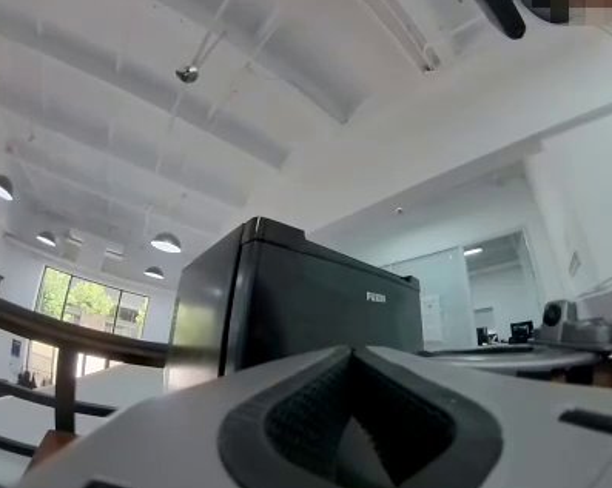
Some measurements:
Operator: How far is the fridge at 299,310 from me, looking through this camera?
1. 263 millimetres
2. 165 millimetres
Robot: 1
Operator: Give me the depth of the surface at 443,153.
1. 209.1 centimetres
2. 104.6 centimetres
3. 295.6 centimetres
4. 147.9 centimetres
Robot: 4
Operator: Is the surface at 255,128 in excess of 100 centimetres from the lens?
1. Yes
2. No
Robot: 1
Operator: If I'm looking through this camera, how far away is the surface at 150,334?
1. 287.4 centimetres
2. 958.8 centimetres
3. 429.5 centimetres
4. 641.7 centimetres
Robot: 4
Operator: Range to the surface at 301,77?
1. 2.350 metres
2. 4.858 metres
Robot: 1
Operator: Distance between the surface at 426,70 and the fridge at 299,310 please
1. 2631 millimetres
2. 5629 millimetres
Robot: 1
